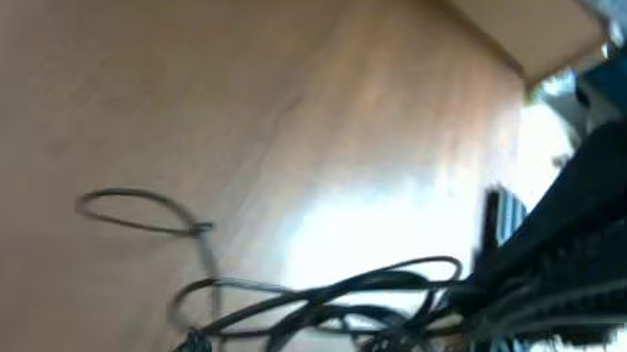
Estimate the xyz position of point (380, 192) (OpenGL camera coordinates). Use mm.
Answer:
(82, -21, -577)

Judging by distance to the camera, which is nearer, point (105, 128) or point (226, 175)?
point (105, 128)

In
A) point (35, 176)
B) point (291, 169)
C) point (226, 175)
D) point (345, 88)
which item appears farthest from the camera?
point (345, 88)

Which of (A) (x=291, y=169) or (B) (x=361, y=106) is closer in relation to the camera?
(A) (x=291, y=169)

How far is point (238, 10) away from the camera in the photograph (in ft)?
1.904

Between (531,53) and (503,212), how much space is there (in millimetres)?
405

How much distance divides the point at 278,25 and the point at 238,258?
0.320m

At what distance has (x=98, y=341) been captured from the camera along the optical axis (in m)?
0.350

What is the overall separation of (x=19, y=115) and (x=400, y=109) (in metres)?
0.464

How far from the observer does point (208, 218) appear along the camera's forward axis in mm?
442

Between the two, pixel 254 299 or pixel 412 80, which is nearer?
pixel 254 299

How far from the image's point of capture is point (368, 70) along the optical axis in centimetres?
66.4

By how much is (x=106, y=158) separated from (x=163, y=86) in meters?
0.103

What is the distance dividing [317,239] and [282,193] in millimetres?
61

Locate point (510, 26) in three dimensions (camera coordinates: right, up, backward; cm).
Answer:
(36.1, 27.4, -87.2)

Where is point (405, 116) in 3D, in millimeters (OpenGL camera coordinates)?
(130, 83, -665)

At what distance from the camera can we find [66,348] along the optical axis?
0.338 metres

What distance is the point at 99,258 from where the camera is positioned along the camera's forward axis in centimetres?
37.7

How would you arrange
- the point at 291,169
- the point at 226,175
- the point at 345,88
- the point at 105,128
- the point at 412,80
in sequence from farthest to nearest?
the point at 412,80, the point at 345,88, the point at 291,169, the point at 226,175, the point at 105,128

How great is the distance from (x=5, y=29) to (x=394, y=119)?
45.6cm

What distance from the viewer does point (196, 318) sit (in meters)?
0.397

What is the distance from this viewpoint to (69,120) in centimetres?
41.3

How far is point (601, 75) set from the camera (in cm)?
14.9
